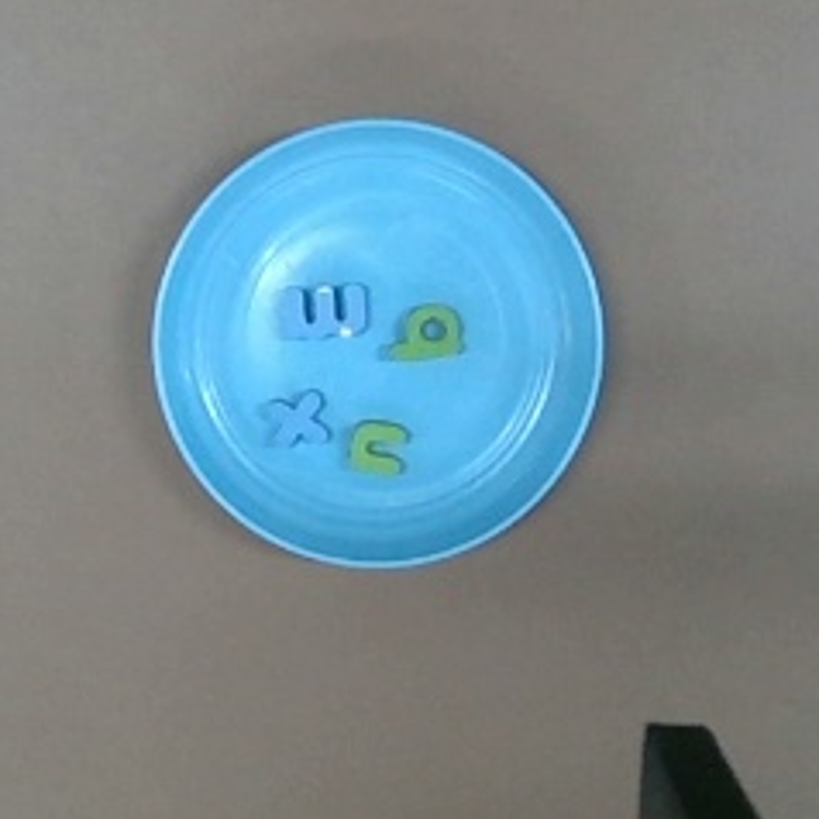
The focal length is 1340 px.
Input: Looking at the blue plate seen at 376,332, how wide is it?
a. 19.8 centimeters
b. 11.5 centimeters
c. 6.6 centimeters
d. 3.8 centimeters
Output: a.
